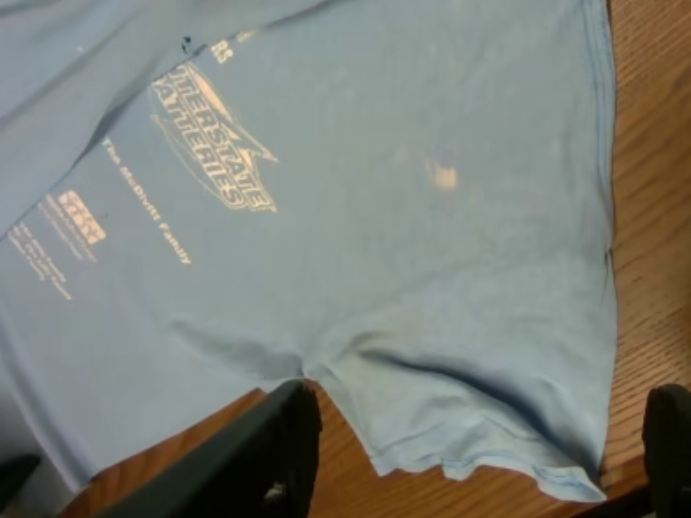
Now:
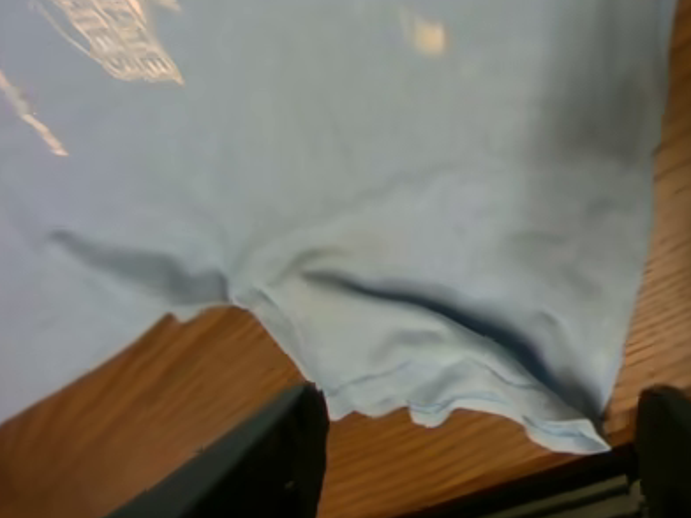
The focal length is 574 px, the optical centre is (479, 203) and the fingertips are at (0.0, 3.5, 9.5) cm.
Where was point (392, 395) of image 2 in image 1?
[428, 453]
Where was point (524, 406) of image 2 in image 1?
[530, 456]
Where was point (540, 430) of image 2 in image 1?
[547, 481]
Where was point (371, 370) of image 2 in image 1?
[411, 432]
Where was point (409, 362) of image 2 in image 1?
[441, 423]
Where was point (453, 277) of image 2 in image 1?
[473, 352]
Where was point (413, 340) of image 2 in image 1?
[443, 404]
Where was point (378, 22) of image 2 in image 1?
[410, 168]
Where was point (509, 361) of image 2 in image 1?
[516, 418]
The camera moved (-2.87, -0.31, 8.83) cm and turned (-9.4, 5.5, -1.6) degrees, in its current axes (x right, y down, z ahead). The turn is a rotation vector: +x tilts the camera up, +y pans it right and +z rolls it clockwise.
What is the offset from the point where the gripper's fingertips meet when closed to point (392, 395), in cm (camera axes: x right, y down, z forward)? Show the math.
Match in image 1: (428, 453)
Lens distortion: small
With the camera's turn undone = (428, 453) rotated by (9.4, -5.5, 1.6) degrees = (371, 348)
Disparity in y = 348 - 395 = -47 px
Pixels from centre = 348 - 203 = 145 px
Depth = (focal length · move down - pixels from centre · move ahead) / disparity = (574 · (-0.31) - 145 · 8.83) / (-47) = (-177.94 - 1280.35) / (-47) = -1458.29 / (-47) = 31.0 cm
Right of the camera = (x - centre x) · depth / focal length = (392 - 479) · 31.0 / 574 = -4.7 cm
Down from the camera = (y - centre y) · depth / focal length = (395 - 203) · 31.0 / 574 = 10.4 cm
From the fingertips = (right, down, depth) - fingertips = (-4.7, 10.4, 31.0) - (0.0, 3.5, 9.5) = (-4.7, 6.9, 21.5) cm
Is that point where the fingertips would close? no
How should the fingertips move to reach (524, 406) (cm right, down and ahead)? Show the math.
Match in image 1: (530, 456)
Lens distortion: small
With the camera's turn undone = (530, 456) rotated by (9.4, -5.5, 1.6) degrees = (468, 350)
Disparity in x = 468 - 524 = -56 px
Pixels from centre = 468 - 479 = -11 px
Depth = (focal length · move right - pixels from centre · move ahead) / disparity = (574 · (-2.87) - (-11) · 8.83) / (-56) = (-1647.38 - (-97.13)) / (-56) = -1550.25 / (-56) = 27.7 cm
Right of the camera = (x - centre x) · depth / focal length = (524 - 479) · 27.7 / 574 = 2.2 cm
Down from the camera = (y - centre y) · depth / focal length = (406 - 203) · 27.7 / 574 = 9.8 cm
From the fingertips = (right, down, depth) - fingertips = (2.2, 9.8, 27.7) - (0.0, 3.5, 9.5) = (2.2, 6.3, 18.2) cm
Is that point where the fingertips would close? no
